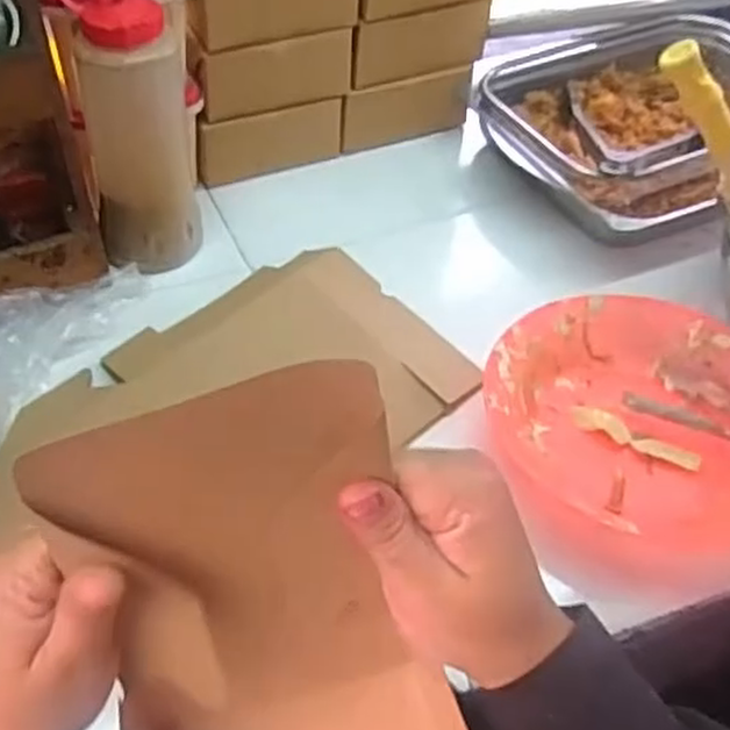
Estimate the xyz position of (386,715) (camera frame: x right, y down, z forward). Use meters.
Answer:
(0.006, 0.145, 0.350)

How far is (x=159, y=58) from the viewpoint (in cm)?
61.2

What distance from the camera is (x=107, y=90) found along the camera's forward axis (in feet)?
1.995

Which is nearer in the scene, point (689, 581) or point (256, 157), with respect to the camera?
point (689, 581)

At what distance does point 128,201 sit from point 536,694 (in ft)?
1.682

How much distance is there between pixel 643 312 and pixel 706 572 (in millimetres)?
204

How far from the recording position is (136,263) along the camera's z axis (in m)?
0.703

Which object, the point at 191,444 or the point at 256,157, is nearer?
the point at 191,444

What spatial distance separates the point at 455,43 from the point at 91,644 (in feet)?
2.339

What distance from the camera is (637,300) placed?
2.265 ft

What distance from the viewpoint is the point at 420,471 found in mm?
299

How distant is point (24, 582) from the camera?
0.857 ft

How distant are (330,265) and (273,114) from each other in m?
0.194

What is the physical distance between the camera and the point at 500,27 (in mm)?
933

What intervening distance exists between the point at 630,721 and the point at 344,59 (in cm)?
63.5

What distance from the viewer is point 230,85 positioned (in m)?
0.750

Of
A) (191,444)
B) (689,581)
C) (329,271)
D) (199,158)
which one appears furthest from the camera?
(199,158)

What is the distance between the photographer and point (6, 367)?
0.596 metres

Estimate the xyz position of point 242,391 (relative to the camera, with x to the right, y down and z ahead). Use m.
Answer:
(-0.040, 0.008, 0.260)

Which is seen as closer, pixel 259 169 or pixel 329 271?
pixel 329 271

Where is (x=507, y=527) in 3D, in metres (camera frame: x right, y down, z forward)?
(0.048, 0.058, 0.307)

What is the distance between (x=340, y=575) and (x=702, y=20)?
0.822m

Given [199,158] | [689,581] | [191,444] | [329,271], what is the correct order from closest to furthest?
[191,444] < [689,581] < [329,271] < [199,158]
